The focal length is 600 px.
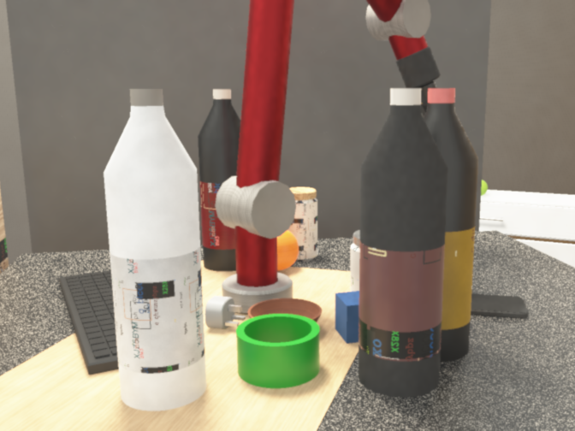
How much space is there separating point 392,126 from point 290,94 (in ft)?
2.475

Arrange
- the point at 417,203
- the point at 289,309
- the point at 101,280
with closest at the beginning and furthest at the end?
1. the point at 417,203
2. the point at 289,309
3. the point at 101,280

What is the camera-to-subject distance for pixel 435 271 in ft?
1.954

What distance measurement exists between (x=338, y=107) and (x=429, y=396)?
836mm

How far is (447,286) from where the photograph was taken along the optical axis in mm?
672

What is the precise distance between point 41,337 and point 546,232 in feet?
7.321

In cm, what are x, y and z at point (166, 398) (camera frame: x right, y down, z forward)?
(-11.9, 18.0, 59.8)

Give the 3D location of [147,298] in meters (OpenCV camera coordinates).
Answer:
(-0.132, 0.078, 0.575)

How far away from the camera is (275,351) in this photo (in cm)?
62.9

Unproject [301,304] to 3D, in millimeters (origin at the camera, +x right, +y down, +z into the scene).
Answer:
(20, 121, 825)

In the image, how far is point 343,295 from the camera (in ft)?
2.534

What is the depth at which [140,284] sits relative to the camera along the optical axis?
573 millimetres

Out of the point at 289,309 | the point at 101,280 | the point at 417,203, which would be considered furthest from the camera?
the point at 101,280

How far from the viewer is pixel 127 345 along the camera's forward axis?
0.593m

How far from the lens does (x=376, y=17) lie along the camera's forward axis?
1074 millimetres

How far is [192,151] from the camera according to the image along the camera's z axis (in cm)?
130.9

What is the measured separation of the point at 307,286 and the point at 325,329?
0.182 metres

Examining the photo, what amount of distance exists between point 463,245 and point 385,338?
148 mm

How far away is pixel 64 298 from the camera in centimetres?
91.4

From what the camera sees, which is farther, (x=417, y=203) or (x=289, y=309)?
(x=289, y=309)

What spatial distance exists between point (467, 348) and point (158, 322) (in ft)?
1.199

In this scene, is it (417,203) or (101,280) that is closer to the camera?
(417,203)
